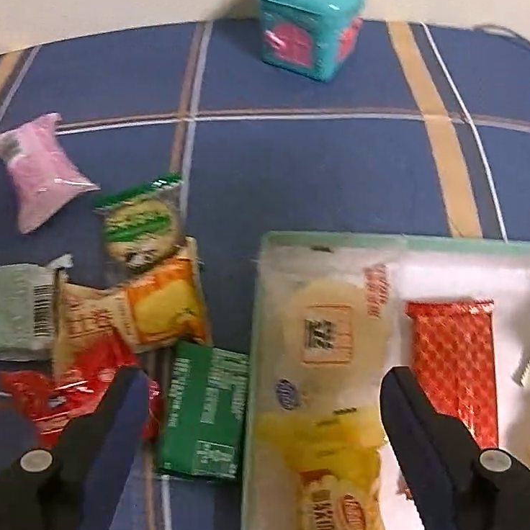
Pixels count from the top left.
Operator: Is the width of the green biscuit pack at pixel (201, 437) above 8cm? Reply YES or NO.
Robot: NO
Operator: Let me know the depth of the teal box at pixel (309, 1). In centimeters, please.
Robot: 30.4cm
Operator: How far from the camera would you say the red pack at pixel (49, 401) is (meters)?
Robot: 0.201m
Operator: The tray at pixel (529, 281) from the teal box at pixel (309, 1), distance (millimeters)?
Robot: 268mm
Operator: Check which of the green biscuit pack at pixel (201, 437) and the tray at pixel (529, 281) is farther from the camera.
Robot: The tray
